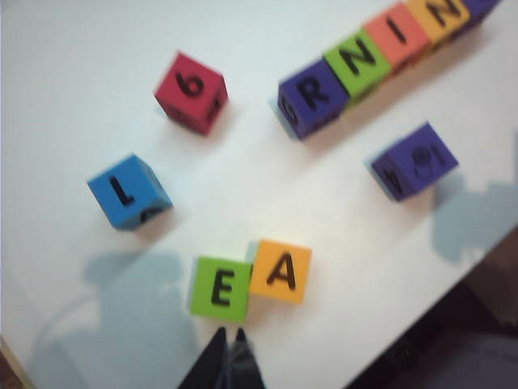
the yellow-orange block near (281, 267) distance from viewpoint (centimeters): 33
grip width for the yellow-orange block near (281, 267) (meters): 0.05
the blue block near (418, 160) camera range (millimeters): 350
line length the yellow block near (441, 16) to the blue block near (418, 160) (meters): 0.15
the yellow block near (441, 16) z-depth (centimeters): 37
